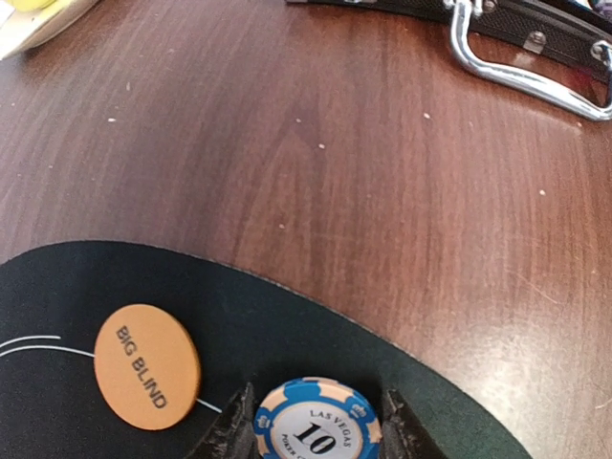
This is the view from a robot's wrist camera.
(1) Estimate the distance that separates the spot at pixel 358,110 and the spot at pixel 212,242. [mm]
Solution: 81 millimetres
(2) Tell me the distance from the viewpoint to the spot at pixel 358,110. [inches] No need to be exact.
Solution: 5 inches
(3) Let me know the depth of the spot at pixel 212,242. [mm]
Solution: 120 millimetres
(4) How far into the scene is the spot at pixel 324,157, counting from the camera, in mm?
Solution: 125 millimetres
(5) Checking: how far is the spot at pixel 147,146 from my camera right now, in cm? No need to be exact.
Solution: 14 centimetres
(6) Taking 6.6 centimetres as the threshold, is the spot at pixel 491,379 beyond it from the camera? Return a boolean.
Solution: True
